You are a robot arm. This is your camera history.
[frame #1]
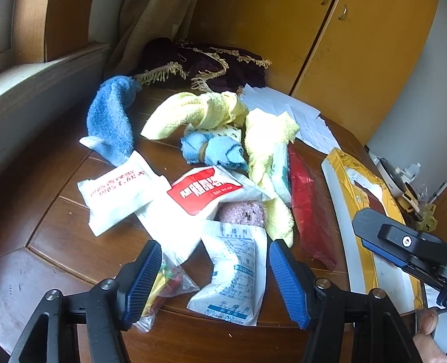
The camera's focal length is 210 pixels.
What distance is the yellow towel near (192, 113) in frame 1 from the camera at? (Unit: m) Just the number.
0.225

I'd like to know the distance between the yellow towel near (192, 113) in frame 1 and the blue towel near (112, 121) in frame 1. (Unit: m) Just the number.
0.103

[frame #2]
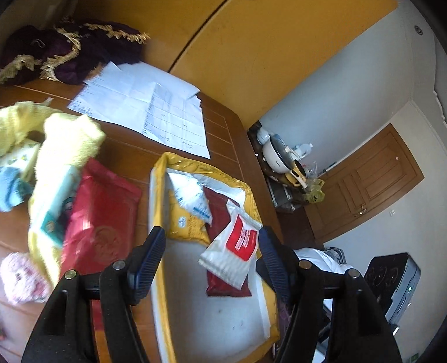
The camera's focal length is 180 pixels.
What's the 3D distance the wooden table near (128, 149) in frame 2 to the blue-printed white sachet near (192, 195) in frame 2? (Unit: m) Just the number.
0.134

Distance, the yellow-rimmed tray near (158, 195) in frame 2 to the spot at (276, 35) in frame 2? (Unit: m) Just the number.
0.591

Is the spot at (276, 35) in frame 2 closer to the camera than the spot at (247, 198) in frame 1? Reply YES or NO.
NO.

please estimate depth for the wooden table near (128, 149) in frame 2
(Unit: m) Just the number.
0.245

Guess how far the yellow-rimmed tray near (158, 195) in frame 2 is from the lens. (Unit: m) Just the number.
0.186

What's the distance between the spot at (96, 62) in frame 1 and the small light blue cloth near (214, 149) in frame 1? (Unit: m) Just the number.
0.289

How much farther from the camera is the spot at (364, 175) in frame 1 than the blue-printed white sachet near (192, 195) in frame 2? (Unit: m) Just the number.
0.154

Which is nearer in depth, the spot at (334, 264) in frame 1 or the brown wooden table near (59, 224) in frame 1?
brown wooden table near (59, 224) in frame 1

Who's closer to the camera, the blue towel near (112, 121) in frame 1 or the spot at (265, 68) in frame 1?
blue towel near (112, 121) in frame 1

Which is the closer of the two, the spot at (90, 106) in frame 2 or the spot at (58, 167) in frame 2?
spot at (58, 167) in frame 2

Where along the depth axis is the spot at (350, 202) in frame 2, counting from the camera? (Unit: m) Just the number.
2.134

